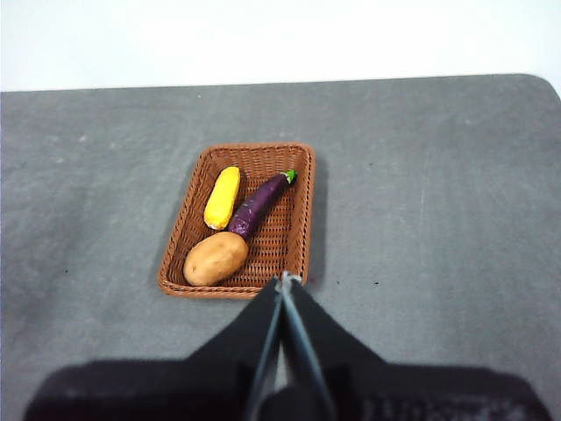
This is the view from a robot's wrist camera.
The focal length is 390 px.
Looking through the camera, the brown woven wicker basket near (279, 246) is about 581 millimetres away.
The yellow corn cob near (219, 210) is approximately 36 millimetres in width.
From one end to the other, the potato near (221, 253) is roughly 89 millimetres.
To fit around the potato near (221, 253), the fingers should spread 58 millimetres.
